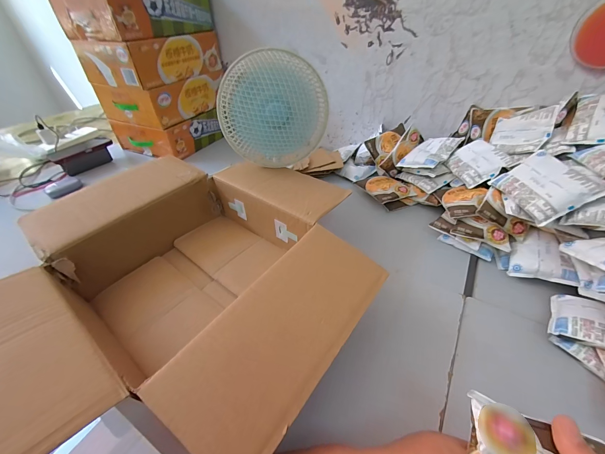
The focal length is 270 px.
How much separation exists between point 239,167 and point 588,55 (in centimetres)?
70.8

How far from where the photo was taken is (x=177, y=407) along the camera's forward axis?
251 mm

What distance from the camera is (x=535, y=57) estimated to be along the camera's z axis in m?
0.540

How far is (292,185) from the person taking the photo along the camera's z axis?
52.5 cm

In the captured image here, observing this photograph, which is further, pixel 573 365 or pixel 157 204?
pixel 157 204

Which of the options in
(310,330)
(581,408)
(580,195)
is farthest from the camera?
(580,195)

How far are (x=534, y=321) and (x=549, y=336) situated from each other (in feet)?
0.084

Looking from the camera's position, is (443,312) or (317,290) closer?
(317,290)

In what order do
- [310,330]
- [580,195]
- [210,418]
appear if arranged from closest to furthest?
[210,418]
[310,330]
[580,195]

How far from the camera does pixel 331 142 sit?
0.886m

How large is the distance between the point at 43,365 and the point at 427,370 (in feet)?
1.476

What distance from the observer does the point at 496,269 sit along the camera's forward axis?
501 millimetres

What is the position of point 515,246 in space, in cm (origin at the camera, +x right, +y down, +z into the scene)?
(38.6, 3.6, 49.1)

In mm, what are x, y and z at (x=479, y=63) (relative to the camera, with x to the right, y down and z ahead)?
(385, -356, 590)

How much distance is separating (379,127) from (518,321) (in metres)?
0.569

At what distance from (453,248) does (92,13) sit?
3.249 ft

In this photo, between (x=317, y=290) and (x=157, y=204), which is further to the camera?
(x=157, y=204)

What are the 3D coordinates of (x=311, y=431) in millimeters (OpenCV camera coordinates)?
(10, 228, 301)

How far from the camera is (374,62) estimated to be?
0.691 meters

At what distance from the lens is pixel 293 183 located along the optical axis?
1.743ft

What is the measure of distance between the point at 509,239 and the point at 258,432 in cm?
52.2

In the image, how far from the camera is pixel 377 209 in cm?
63.2

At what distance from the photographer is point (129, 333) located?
40.8 centimetres
